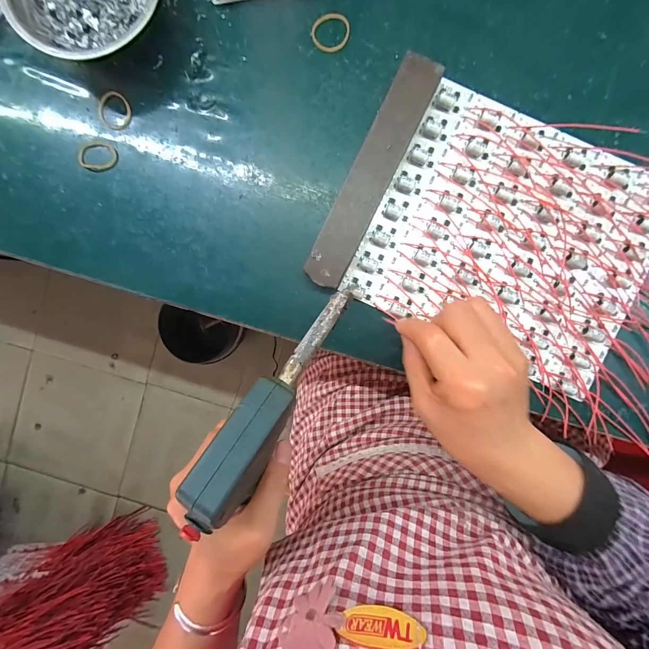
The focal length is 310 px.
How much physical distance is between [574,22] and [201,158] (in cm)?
34.4

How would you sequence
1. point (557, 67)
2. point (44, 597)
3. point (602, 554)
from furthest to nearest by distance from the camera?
point (44, 597), point (557, 67), point (602, 554)

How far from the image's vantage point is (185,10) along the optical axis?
275mm

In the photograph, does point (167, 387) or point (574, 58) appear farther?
point (167, 387)

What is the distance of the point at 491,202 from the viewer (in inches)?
10.67

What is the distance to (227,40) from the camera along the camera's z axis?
0.277m

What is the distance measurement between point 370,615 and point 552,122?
38.6 centimetres

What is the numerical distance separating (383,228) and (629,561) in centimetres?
29.6

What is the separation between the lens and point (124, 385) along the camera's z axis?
3.543ft

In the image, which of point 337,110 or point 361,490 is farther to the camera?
point 361,490

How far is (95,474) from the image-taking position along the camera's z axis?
1154 millimetres

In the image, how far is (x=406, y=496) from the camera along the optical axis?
0.935 feet

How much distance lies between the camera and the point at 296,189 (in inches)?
11.03

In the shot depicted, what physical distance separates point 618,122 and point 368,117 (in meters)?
0.217

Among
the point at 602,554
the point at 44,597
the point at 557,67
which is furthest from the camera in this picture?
the point at 44,597

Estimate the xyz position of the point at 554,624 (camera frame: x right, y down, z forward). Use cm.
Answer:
(11.7, 15.2, 15.9)

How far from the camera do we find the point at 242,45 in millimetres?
276

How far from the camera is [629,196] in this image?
27.2 centimetres

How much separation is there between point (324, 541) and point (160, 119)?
1.229ft

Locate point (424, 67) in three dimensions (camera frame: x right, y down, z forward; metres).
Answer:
(0.082, -0.210, 0.257)

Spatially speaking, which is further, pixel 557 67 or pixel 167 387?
pixel 167 387

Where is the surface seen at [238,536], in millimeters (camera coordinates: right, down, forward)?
(-57, 141, 209)

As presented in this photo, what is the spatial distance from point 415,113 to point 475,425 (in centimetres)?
24.6
